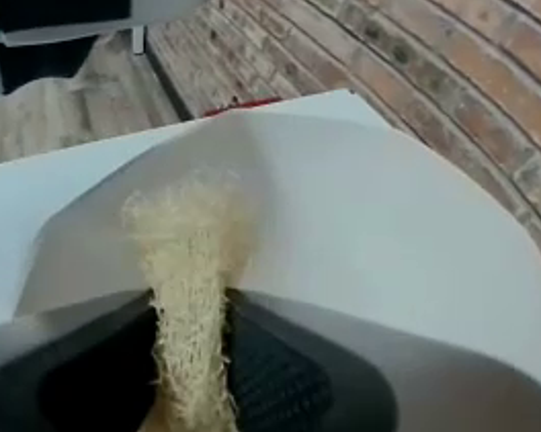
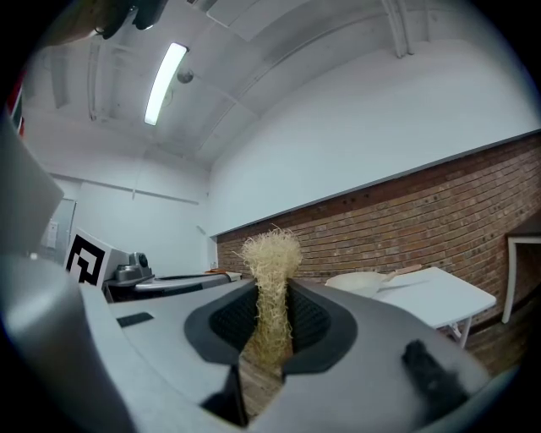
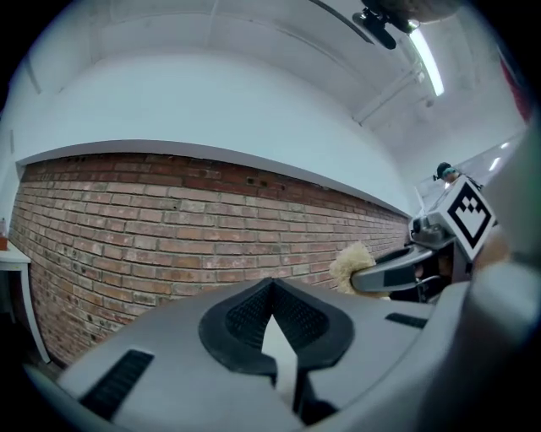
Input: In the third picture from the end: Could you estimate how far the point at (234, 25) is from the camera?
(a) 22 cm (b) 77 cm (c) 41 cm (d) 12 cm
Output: b
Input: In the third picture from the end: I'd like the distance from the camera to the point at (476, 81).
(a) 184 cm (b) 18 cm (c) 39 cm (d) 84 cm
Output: c
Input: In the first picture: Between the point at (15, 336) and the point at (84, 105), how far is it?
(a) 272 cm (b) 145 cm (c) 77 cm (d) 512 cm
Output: b
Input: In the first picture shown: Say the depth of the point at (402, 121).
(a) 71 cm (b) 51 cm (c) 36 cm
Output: b
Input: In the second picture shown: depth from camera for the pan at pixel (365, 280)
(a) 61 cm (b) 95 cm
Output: a
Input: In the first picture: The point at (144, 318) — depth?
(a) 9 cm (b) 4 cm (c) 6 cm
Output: a
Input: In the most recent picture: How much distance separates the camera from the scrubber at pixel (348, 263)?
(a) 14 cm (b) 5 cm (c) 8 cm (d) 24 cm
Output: a
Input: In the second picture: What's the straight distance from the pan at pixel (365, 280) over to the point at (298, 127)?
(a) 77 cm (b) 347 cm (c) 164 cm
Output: c
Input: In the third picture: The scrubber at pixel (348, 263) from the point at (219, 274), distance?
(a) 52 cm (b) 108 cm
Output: a
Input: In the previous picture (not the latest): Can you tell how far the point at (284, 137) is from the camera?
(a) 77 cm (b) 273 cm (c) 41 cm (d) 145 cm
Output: d
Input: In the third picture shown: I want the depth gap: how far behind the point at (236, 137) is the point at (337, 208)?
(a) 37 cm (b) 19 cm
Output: a
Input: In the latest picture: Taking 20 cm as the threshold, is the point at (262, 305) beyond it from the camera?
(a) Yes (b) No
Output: b
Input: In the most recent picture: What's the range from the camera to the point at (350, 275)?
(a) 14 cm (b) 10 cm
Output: a
